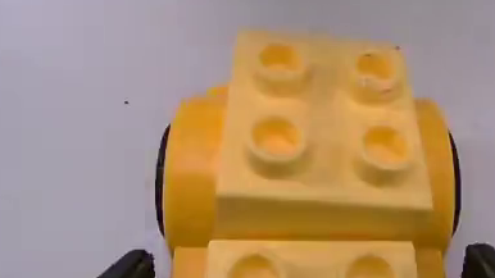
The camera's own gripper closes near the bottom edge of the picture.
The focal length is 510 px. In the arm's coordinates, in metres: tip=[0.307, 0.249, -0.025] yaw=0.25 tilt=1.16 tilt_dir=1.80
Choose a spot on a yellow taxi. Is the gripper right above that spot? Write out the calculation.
Yellow taxi: pixel (322, 132)
Spot straight below the gripper: (314, 277)
Gap right in the image ≈ 0.001 m
Gap up in the image ≈ 0.014 m
Image right, in the arm's axes = (cos(yaw), sin(yaw)) = (cos(0.25), sin(0.25)) = (0.969, 0.247)
Image up, in the arm's axes = (-sin(yaw), cos(yaw)) = (-0.247, 0.969)
Move = gap right × image right + gap up × image up = 0.001 × (0.969, 0.247) + 0.014 × (-0.247, 0.969) = (-0.002, 0.014) m
Goal = tip + move = (0.307, 0.249) + (-0.002, 0.014) = (0.305, 0.263) m
Length of the move = √((-0.002)² + 0.014²) = 0.014 m
Lined up (within 0.02 m)? 0.014 < 0.02, so yes
